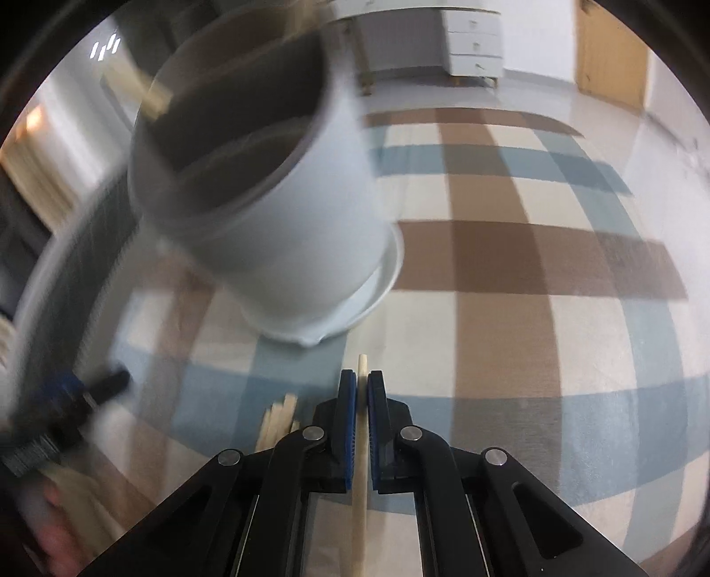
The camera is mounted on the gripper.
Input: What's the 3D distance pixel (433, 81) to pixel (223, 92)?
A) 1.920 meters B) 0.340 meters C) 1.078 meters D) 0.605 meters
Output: A
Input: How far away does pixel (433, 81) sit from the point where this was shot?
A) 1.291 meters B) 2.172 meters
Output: A
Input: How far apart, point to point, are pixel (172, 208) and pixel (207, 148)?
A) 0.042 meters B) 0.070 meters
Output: A
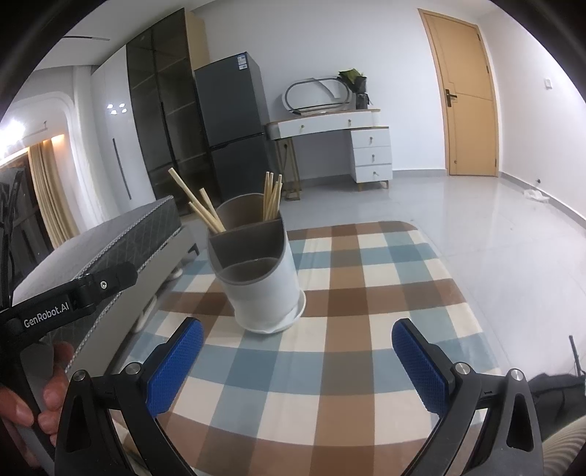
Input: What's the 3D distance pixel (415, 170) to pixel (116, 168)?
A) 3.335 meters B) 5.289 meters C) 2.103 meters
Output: A
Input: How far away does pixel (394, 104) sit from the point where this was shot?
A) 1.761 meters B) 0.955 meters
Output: A
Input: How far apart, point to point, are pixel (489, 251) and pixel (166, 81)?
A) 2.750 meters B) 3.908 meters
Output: A
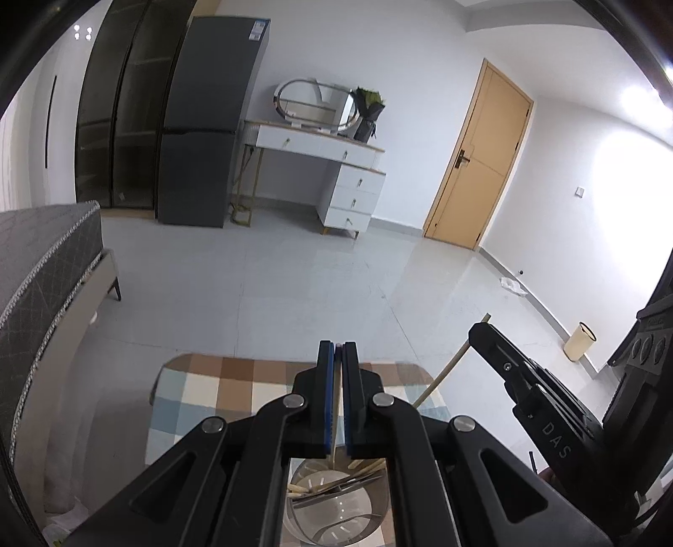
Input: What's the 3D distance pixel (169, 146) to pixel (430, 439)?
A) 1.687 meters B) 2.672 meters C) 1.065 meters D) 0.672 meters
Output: A
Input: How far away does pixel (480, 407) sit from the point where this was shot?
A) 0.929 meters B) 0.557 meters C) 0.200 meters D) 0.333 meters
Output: A
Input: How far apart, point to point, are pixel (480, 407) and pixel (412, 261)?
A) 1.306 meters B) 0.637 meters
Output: A
